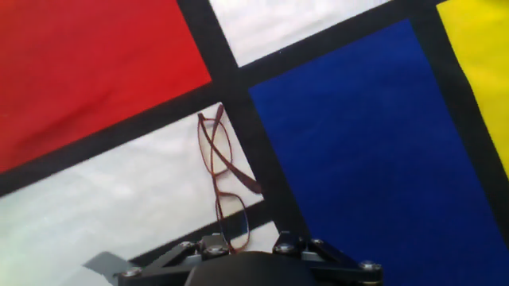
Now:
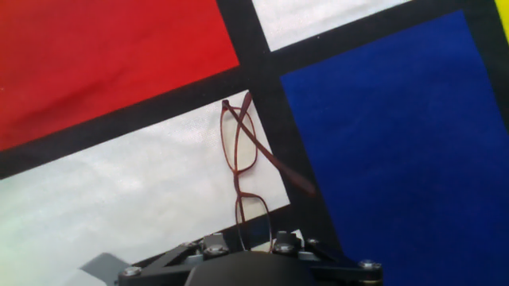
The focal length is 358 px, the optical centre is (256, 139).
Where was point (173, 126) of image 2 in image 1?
[157, 138]
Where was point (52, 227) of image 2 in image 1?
[56, 233]
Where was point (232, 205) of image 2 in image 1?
[213, 203]
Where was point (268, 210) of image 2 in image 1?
[245, 207]
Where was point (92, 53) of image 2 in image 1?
[81, 78]
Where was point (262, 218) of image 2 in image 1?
[240, 214]
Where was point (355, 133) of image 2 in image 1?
[318, 134]
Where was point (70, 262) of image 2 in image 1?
[73, 262]
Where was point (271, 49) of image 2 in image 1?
[239, 65]
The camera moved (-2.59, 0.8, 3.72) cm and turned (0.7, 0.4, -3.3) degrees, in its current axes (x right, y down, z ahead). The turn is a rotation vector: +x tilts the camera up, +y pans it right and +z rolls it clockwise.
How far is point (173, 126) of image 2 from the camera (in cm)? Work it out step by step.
Match in image 1: (157, 138)
Lens distortion: small
Corrected for the turn = (157, 138) rotated by (-0.7, -0.4, 3.3) degrees = (154, 137)
Disparity in x = 154 − 173 = -19 px
Pixels from centre = 154 − 256 = -102 px
Depth = (focal length × move right − pixels from centre × move ahead) / disparity = (358 × (-2.59) − (-102) × 3.72) / (-19) = (-927.22 − (-379.44)) / (-19) = -547.78 / (-19) = 28.8 cm
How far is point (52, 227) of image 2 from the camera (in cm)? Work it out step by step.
Match in image 1: (56, 233)
Lens distortion: small
Corrected for the turn = (56, 233) rotated by (-0.7, -0.4, 3.3) degrees = (47, 226)
Disparity in x = 47 − 52 = -5 px, too small to triangulate
Depth by eye ≈ 27.9 cm
